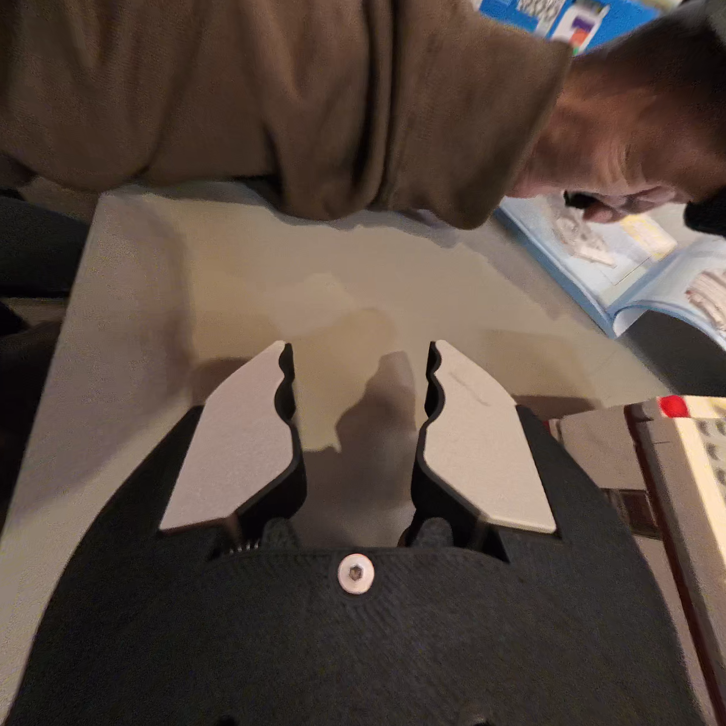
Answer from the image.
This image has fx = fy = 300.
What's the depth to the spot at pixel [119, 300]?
roughly 0.157 metres
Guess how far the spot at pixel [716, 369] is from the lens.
roughly 0.219 metres
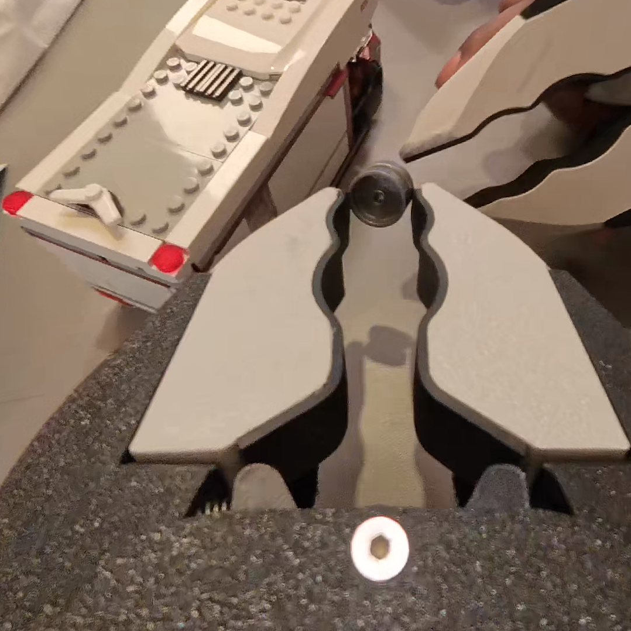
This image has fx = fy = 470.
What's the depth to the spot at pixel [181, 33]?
roughly 0.176 metres
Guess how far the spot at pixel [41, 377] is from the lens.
roughly 0.215 metres
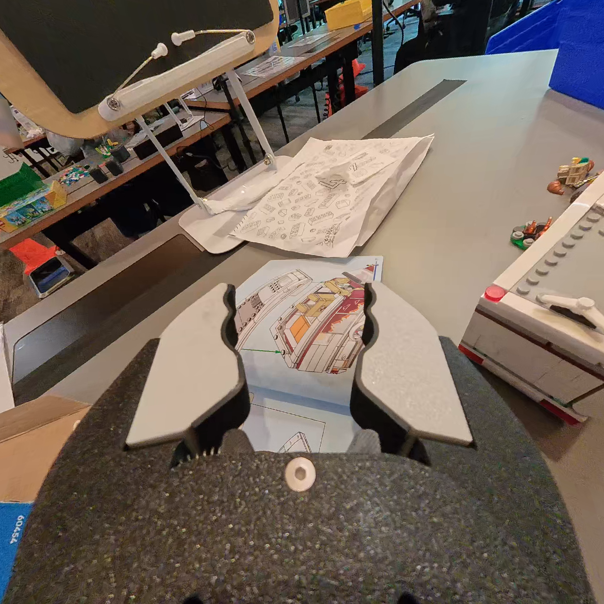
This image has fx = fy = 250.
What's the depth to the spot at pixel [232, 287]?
roughly 0.120 metres
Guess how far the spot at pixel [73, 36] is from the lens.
roughly 0.251 metres
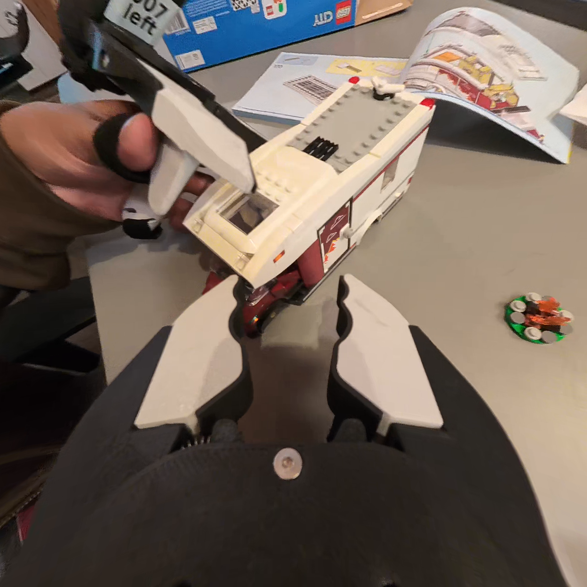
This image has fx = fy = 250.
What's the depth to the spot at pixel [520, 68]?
roughly 0.213 metres
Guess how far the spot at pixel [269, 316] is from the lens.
roughly 0.167 metres
